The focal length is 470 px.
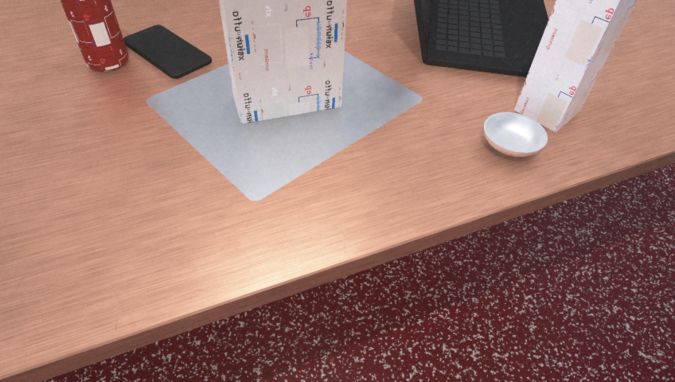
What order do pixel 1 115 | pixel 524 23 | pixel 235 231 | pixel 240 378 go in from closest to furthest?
1. pixel 235 231
2. pixel 1 115
3. pixel 524 23
4. pixel 240 378

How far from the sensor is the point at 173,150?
1.969ft

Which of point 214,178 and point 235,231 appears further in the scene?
point 214,178

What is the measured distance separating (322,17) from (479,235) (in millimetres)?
969

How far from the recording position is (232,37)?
54.6 centimetres

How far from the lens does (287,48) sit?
1.897ft

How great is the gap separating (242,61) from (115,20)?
9.85 inches

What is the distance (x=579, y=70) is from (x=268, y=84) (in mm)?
390

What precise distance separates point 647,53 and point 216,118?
72.7 cm

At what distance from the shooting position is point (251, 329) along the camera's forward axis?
1.142 meters

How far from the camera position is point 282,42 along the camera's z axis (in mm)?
570

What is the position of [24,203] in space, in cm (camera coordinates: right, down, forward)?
(-35.4, 1.4, 53.2)

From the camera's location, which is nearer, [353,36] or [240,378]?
[353,36]

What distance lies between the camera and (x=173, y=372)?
1065mm

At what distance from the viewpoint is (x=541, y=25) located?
83.5 centimetres

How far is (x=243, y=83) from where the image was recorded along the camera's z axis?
0.594 m

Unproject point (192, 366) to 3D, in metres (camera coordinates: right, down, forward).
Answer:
(-0.332, 0.402, 1.076)

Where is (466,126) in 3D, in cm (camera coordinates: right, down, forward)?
(17.8, -8.9, 65.2)

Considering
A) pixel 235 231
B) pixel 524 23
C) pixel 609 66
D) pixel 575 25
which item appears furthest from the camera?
pixel 524 23

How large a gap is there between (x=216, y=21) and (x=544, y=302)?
103.1cm

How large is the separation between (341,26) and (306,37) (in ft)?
0.149

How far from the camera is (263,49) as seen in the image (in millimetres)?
569
